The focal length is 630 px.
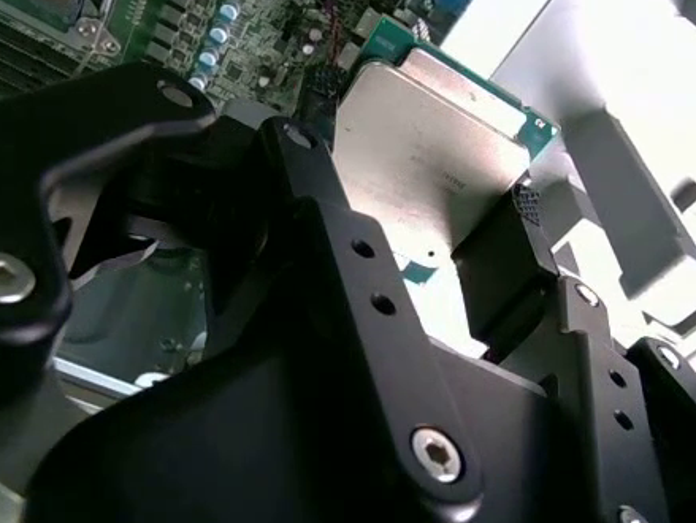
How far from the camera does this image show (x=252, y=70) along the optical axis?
33.0 centimetres

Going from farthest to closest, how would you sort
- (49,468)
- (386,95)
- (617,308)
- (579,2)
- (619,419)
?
1. (617,308)
2. (579,2)
3. (386,95)
4. (619,419)
5. (49,468)

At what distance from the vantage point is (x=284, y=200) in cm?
10.0

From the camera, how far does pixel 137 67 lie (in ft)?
0.363

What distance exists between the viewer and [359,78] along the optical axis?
14.1 centimetres

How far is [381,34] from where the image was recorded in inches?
5.73

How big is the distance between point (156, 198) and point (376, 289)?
0.046 metres

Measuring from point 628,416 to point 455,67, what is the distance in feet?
0.285

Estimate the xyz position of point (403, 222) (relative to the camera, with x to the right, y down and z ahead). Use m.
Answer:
(0.014, -0.010, 0.159)

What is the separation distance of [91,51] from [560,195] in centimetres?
26.8

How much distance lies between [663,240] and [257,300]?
0.693 feet

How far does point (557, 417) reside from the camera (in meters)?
0.096

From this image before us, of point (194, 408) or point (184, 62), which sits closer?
point (194, 408)

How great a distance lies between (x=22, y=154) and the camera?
0.269 ft

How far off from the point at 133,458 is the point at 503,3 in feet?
0.473

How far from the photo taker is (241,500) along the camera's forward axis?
0.204 feet

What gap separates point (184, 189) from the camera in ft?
0.357

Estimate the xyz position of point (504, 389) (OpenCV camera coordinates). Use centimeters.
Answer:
(2.4, 2.0, 9.5)

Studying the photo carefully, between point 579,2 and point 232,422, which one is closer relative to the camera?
point 232,422

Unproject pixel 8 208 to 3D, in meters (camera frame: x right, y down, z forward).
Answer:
(-0.039, -0.006, 0.074)

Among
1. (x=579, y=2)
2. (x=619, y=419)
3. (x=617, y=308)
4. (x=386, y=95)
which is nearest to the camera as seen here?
(x=619, y=419)

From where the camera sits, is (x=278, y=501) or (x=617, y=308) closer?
(x=278, y=501)

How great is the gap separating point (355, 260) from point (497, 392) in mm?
30
